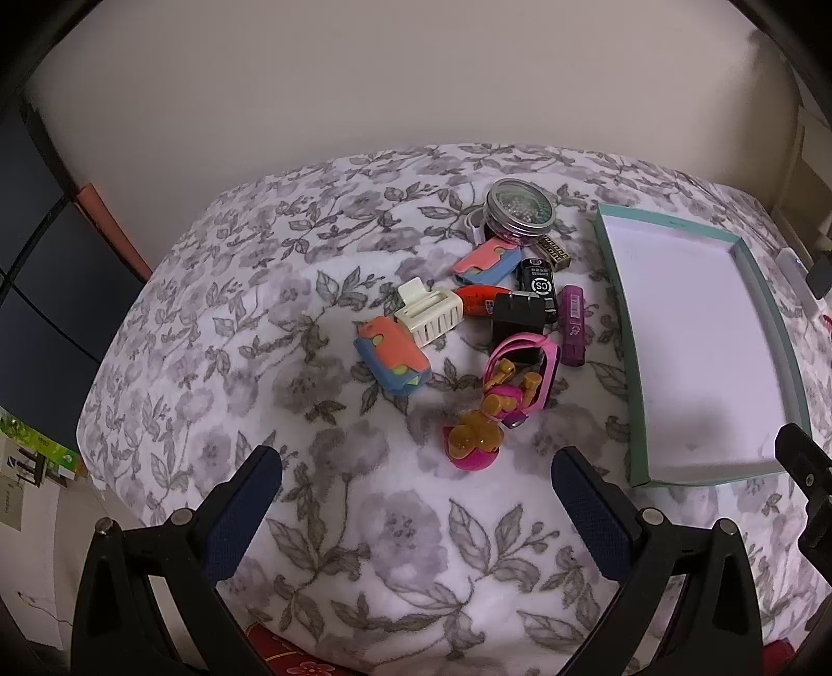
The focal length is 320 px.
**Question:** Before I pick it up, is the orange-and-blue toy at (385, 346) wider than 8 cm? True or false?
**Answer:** False.

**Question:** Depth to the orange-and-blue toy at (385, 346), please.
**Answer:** I'd say 25.8 cm.

